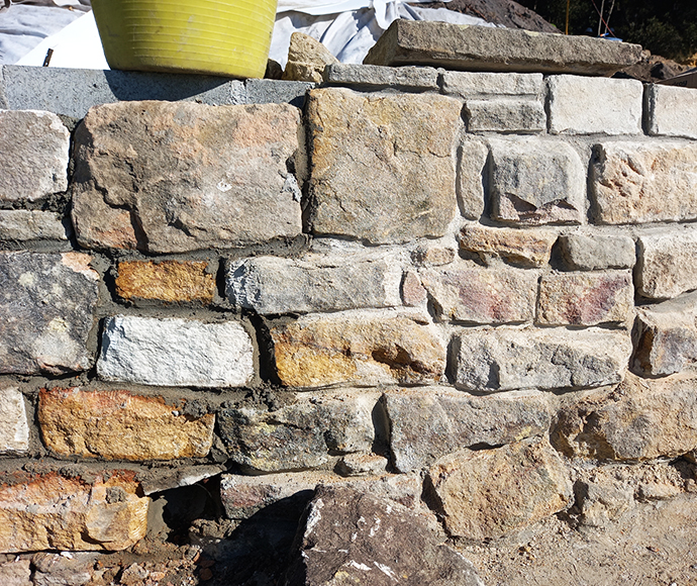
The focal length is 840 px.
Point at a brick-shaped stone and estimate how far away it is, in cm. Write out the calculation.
Location: (186, 175)
Endpoints: (73, 185), (301, 169)
Size in the image = √((301 − 73)² + (185 − 169)²) = 229 px
Physical size ≈ 41.0 cm
Distance from the camera = focal length × physical size ÷ size in the image = 840 × 41.0 ÷ 229 = 150.4 cm
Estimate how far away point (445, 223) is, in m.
1.60
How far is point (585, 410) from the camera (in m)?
1.71
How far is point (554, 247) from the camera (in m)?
1.68
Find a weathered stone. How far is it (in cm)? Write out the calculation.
Location: (497, 50)
Endpoints: (376, 43), (640, 56)
Size in the image = √((640 − 376)² + (56 − 43)²) = 264 px
Physical size ≈ 51.2 cm
Distance from the camera = focal length × physical size ÷ size in the image = 840 × 51.2 ÷ 264 = 162.9 cm
